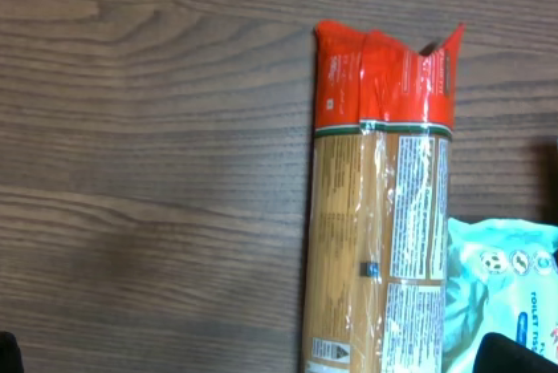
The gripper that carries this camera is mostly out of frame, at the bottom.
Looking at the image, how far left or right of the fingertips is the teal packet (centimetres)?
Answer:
Best guess: 15.0 cm to the right.
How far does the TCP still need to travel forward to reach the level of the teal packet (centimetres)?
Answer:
Looks like 12.3 cm.
